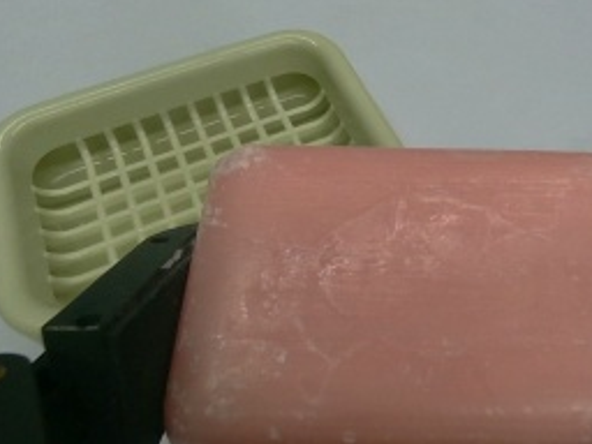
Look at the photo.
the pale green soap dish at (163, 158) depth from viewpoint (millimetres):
181
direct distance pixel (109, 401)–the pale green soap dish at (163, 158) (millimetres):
126
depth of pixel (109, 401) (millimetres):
65
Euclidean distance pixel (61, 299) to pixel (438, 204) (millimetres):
120
